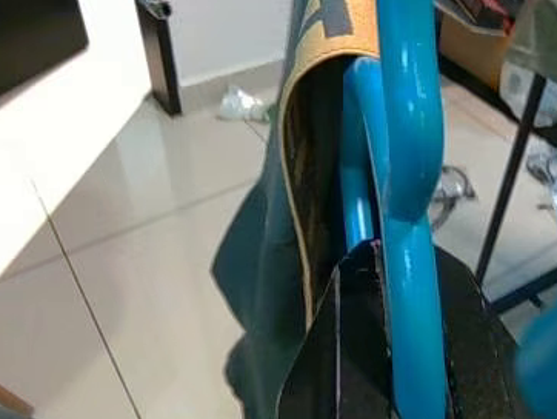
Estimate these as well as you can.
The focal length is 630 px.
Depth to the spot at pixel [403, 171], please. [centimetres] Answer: 6.6
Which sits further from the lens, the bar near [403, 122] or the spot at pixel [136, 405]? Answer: spot at pixel [136, 405]
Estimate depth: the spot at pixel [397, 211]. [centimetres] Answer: 7.1
